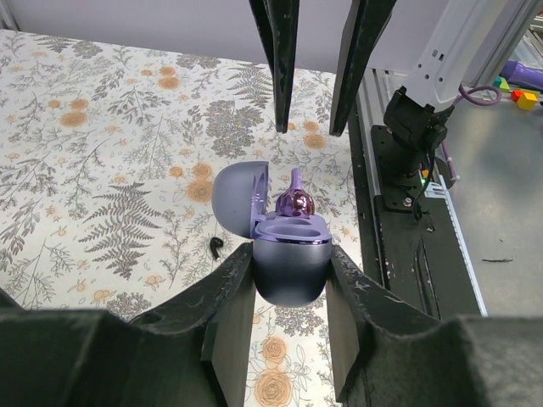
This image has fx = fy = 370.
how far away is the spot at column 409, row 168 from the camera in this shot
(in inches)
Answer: 22.7
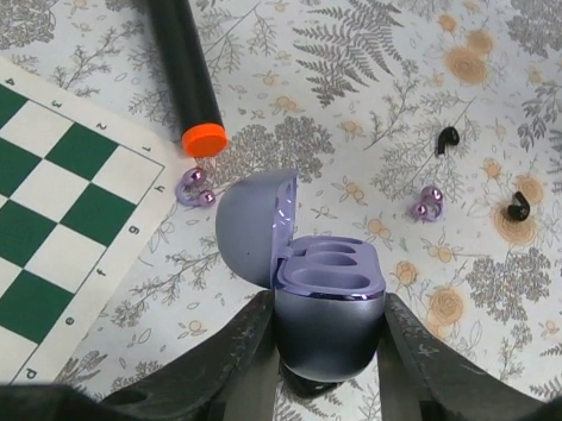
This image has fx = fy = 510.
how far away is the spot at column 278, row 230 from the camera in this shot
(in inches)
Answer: 4.9
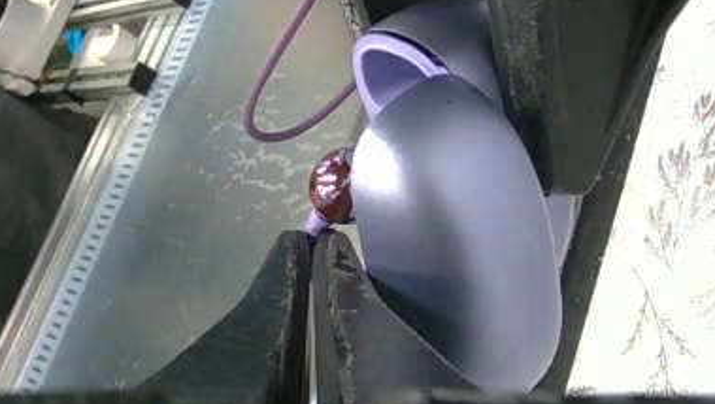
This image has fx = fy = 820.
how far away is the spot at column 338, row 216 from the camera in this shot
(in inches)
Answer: 5.5
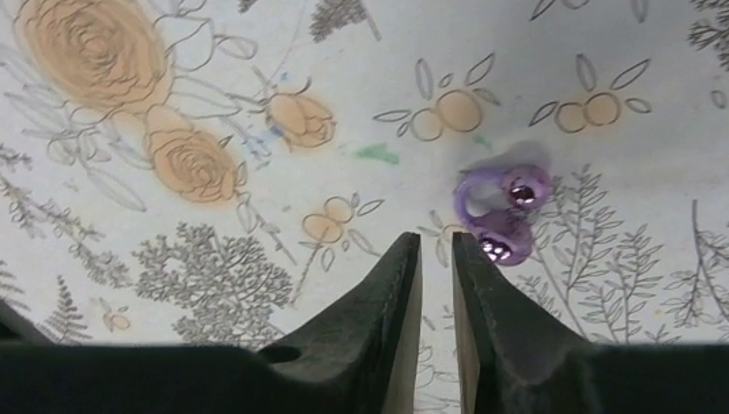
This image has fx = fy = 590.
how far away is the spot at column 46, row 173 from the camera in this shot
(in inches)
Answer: 7.8
